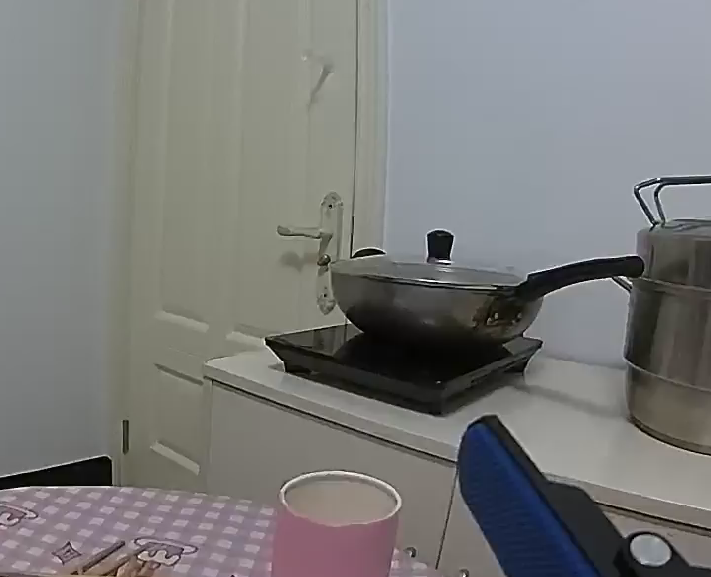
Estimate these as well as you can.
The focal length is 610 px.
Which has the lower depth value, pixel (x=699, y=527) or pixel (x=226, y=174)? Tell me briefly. Between pixel (x=699, y=527) and pixel (x=226, y=174), the one more in the foreground is pixel (x=699, y=527).
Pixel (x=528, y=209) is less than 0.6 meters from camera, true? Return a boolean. False
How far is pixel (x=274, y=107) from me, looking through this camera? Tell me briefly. Relative to the camera, pixel (x=274, y=107) sits at a depth of 1.38 meters.
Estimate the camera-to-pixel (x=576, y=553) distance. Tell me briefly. Looking through the camera, pixel (x=576, y=553) is about 0.08 meters away.
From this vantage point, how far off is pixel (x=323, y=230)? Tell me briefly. Looking through the camera, pixel (x=323, y=230) is about 1.30 meters away.
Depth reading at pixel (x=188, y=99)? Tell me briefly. Pixel (x=188, y=99) has a depth from the camera of 1.57 meters.
